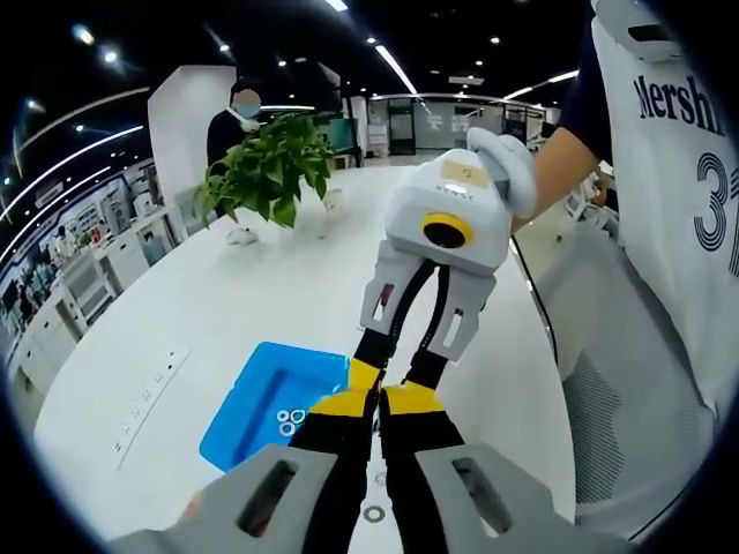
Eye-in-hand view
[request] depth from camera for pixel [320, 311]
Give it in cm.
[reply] 39.8 centimetres
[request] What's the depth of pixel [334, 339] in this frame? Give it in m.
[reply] 0.343 metres
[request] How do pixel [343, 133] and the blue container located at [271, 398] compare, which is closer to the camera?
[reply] The blue container located at [271, 398]
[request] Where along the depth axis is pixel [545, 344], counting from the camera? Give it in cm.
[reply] 28.3 centimetres
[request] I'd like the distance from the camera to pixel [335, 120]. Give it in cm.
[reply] 146.6 centimetres
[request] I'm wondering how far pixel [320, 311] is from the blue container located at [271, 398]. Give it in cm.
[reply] 17.3 centimetres
